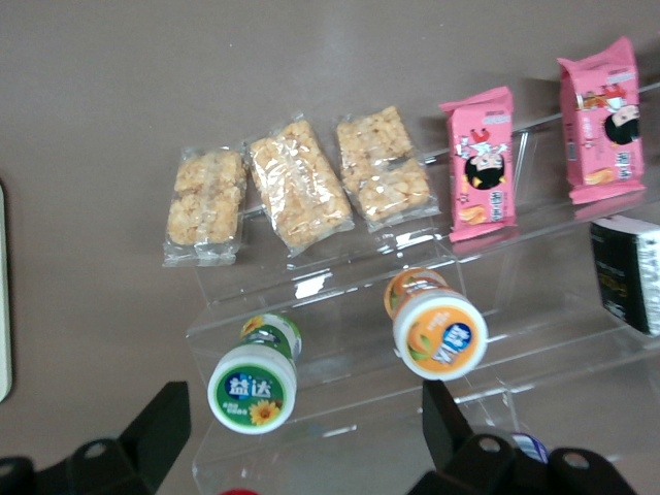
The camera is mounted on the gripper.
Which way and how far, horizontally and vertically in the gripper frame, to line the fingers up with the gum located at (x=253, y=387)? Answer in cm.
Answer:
left 4.1 cm / down 4.4 cm
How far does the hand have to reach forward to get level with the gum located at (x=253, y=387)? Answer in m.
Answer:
0.086 m
